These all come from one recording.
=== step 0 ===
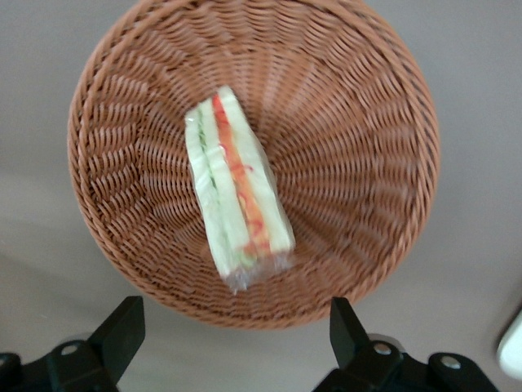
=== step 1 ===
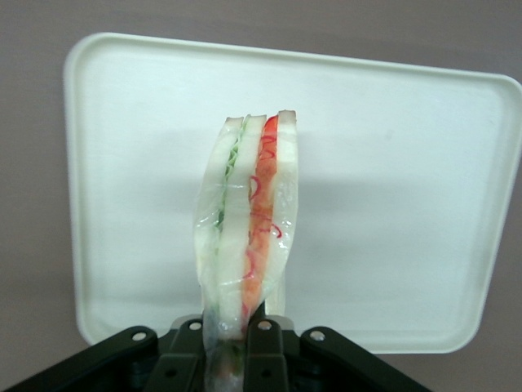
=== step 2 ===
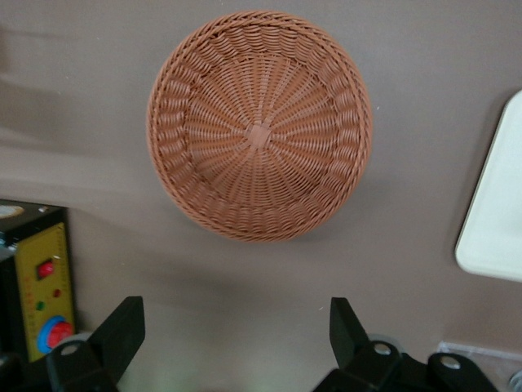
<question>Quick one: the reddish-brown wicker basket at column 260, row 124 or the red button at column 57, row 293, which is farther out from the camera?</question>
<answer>Looks like the red button.</answer>
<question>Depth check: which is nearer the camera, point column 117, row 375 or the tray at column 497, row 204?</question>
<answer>The closer one is point column 117, row 375.</answer>
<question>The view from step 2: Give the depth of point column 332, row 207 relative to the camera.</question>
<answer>42.5 centimetres from the camera.</answer>
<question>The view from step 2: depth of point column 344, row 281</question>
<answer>51.5 centimetres or so.</answer>
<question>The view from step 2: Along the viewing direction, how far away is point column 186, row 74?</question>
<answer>It's about 42.1 centimetres away.</answer>
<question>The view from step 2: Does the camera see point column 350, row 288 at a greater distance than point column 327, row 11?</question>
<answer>Yes</answer>
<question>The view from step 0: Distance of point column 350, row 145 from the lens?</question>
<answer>Roughly 28.1 centimetres.</answer>
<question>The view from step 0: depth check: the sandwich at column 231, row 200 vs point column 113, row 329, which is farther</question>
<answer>My answer is the sandwich at column 231, row 200.</answer>
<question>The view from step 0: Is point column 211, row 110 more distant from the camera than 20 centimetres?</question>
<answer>Yes</answer>
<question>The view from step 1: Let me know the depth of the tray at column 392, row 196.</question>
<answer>Depth: 28.7 centimetres.</answer>
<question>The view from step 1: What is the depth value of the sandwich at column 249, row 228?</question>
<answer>I'd say 13.2 centimetres.</answer>
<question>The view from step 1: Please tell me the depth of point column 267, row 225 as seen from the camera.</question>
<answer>13.2 centimetres or so.</answer>
